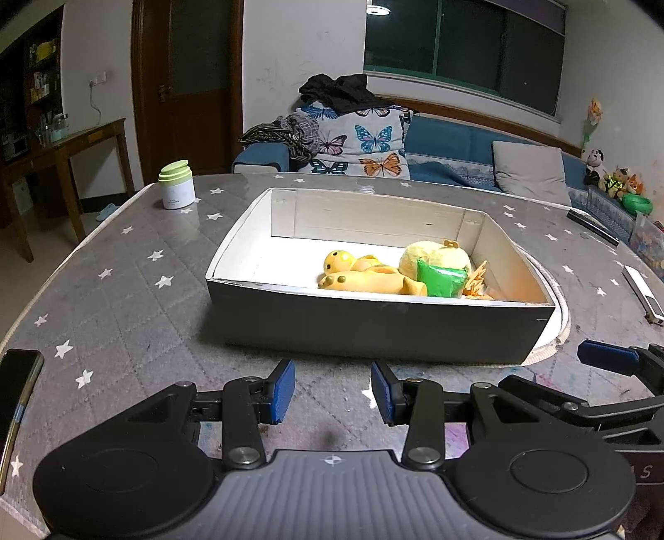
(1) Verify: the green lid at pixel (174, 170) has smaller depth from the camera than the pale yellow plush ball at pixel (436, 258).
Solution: No.
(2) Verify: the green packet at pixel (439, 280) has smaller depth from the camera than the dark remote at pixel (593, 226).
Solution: Yes.
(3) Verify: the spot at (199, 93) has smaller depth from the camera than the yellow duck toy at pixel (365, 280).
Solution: No.
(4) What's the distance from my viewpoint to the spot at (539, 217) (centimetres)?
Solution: 55.9
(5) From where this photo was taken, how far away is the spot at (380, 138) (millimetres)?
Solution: 1515
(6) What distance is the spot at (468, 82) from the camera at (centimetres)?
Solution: 209.9
